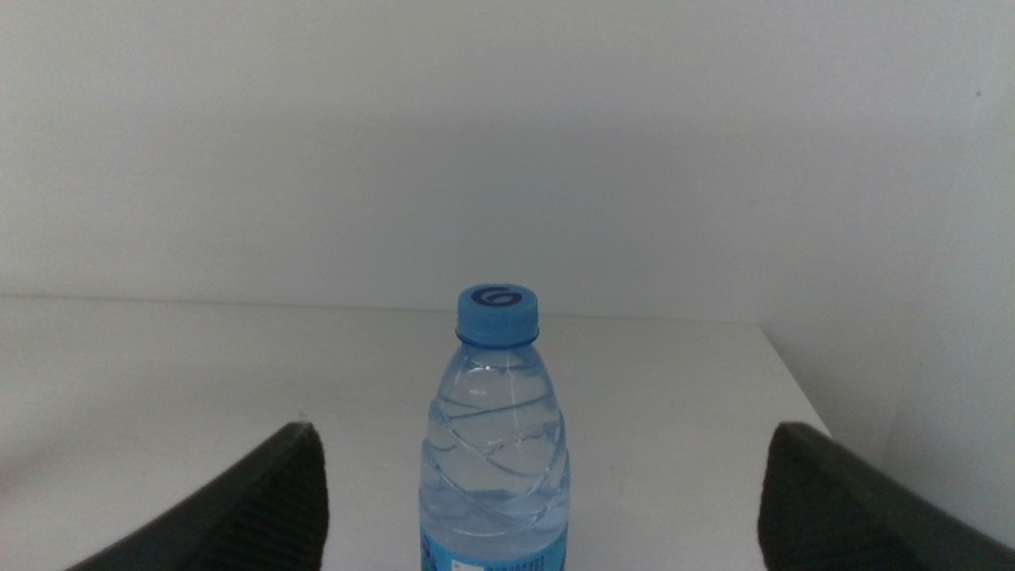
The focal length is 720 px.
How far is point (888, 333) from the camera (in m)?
0.65
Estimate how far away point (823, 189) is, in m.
0.61
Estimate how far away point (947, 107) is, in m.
0.57
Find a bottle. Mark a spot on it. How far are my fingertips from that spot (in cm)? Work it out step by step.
Where the fingertips would meet: at (547, 475), depth ~ 11.9 cm
Bottle: at (495, 468), depth ~ 26.9 cm
Ahead = object depth - fingertip depth = 26.9 - 11.9 = 15.0 cm
Right of the fingertips ~ -1.1 cm
Down from the fingertips ~ 3.7 cm
Distance = sqrt(ahead**2 + right**2 + down**2) = sqrt(15.0**2 + (-1.1)**2 + 3.7**2) = 15.5 cm
